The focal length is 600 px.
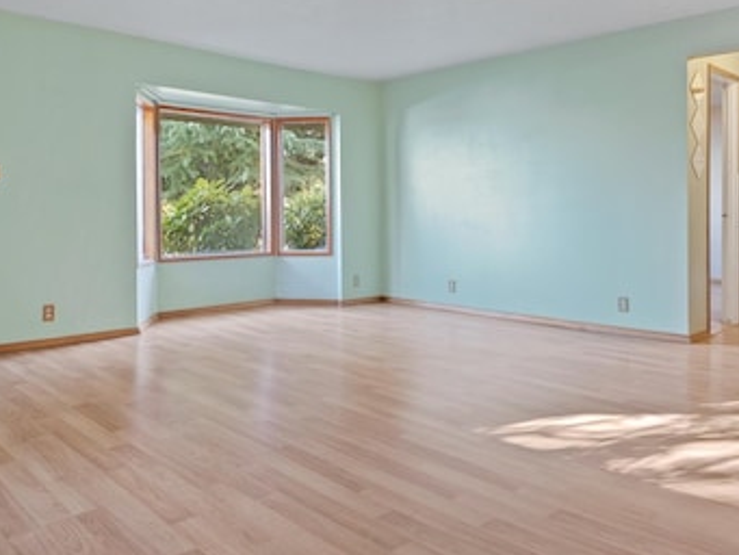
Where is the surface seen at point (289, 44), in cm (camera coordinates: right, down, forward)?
(-69, -199, 491)

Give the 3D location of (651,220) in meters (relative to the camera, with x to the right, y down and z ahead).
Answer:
(2.15, -0.47, 4.83)

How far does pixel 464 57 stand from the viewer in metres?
5.55

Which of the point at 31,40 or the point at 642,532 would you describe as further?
the point at 31,40

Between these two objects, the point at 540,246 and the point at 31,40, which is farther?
the point at 540,246

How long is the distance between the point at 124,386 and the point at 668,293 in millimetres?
3939

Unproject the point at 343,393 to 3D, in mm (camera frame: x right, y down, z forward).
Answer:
(-157, 616, 3397)

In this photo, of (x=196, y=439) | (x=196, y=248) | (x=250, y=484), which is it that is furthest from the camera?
(x=196, y=248)

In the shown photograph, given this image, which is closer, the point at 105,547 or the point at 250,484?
the point at 105,547

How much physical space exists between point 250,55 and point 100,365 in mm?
3006

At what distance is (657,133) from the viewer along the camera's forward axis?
15.5 ft

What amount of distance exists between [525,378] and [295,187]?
145 inches

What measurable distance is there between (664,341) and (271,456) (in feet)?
11.4

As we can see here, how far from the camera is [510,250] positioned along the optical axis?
18.6ft

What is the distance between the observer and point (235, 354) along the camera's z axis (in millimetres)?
4292

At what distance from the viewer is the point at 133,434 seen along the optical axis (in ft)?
8.90

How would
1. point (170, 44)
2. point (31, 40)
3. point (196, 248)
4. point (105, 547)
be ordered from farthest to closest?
point (196, 248) → point (170, 44) → point (31, 40) → point (105, 547)

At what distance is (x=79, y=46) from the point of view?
427 cm

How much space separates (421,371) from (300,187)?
3327mm

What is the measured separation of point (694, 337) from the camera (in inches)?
190

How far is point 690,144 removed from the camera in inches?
183

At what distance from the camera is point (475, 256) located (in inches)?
235

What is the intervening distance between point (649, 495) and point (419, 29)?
357 centimetres
